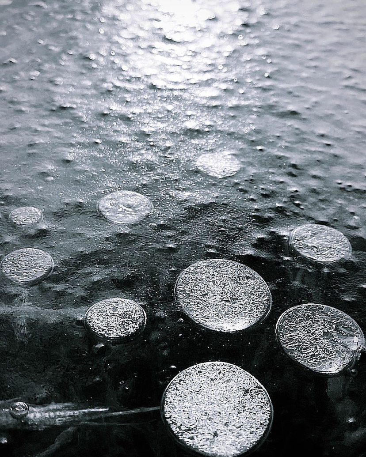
1. distance camera the spot at pixel x=141, y=232
Options: 69.1 inches | 32.1 inches | 148.8 inches
32.1 inches
2. How much more distant than the circular ice disc located at x=223, y=295 is the spot at pixel x=96, y=153?
Options: 3.3 inches | 13.9 inches | 6.7 inches
6.7 inches
3. What's the range from the camera to the spot at pixel x=284, y=167?
Options: 36.4 inches | 55.9 inches
36.4 inches
4. How much distance separates the camera from the spot at pixel x=88, y=207?
Options: 53.8 inches | 33.0 inches
33.0 inches
5. Any idea how far the circular ice disc located at x=223, y=295 is from the spot at pixel x=88, y=207?
Options: 7.8 inches | 29.1 inches | 15.0 inches | 4.0 inches
7.8 inches
